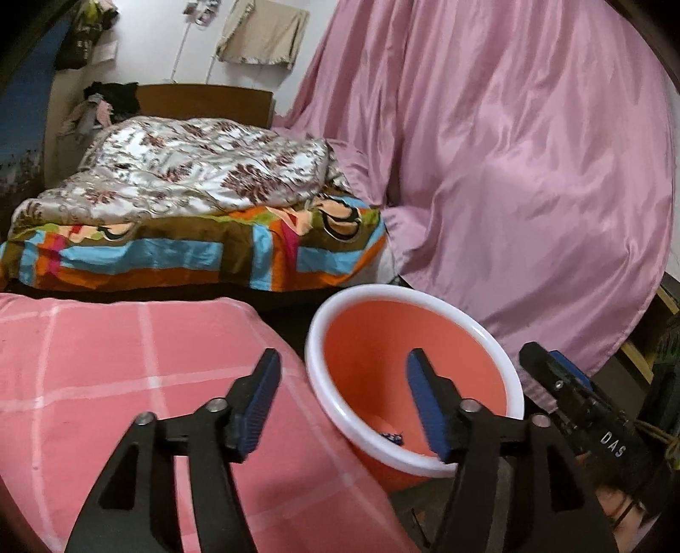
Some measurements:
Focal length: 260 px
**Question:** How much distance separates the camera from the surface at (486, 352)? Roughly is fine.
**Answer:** Roughly 0.33 metres

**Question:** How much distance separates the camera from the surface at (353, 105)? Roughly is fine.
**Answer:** Roughly 1.19 metres

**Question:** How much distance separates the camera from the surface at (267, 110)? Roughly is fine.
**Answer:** Roughly 1.98 metres

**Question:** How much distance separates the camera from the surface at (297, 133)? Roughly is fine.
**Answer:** Roughly 1.45 metres

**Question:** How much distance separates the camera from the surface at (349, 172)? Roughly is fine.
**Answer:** Roughly 1.00 metres

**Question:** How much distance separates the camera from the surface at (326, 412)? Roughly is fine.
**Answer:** Roughly 0.19 metres

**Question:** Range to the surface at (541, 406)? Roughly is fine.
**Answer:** Roughly 0.38 metres

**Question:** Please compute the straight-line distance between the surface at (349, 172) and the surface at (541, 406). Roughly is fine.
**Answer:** Roughly 1.02 metres

